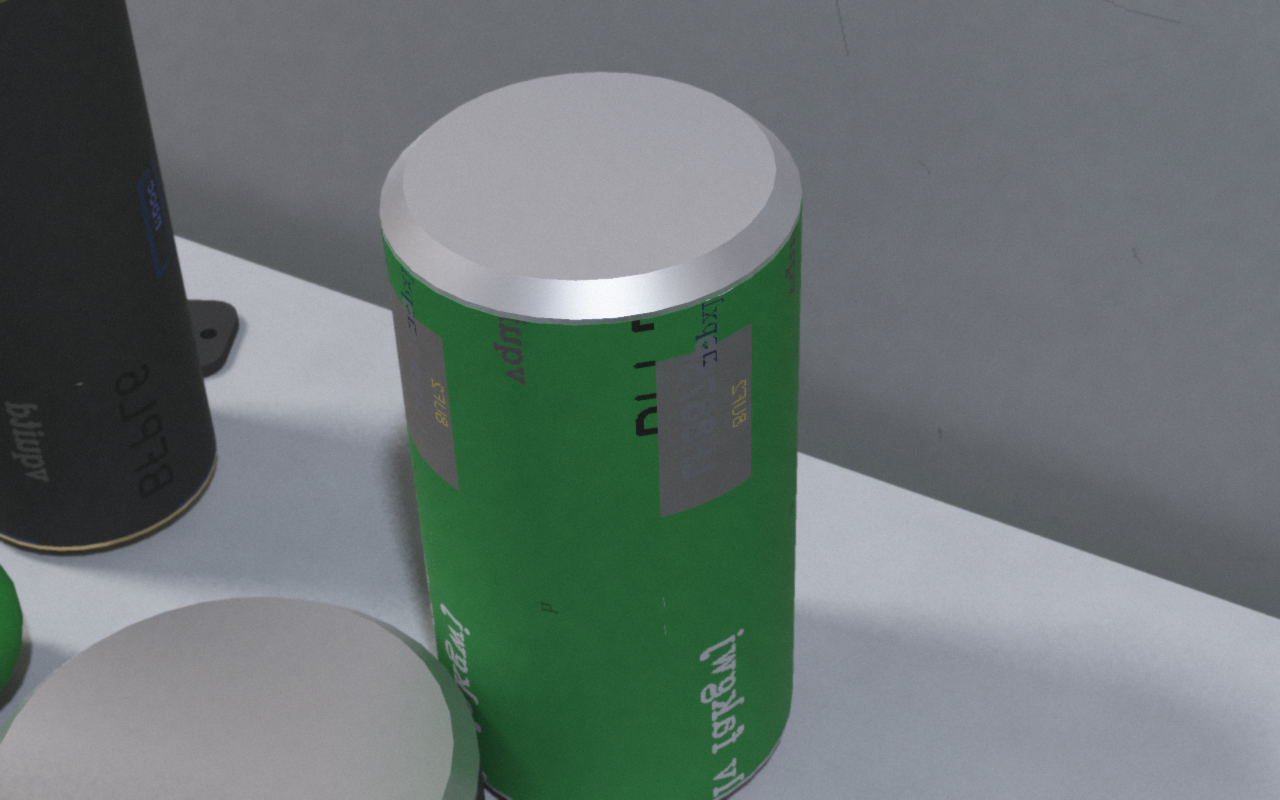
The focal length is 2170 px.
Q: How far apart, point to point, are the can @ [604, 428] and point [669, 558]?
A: 3.1 cm.
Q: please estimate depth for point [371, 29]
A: 48.7 cm.
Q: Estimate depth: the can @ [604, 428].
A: 32.7 cm.
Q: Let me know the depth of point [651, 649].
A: 35.8 cm.
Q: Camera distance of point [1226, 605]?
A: 42.9 cm.
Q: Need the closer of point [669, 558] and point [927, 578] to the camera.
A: Point [669, 558].
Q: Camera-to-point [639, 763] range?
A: 37.6 cm.
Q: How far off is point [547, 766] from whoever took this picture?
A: 37.9 cm.
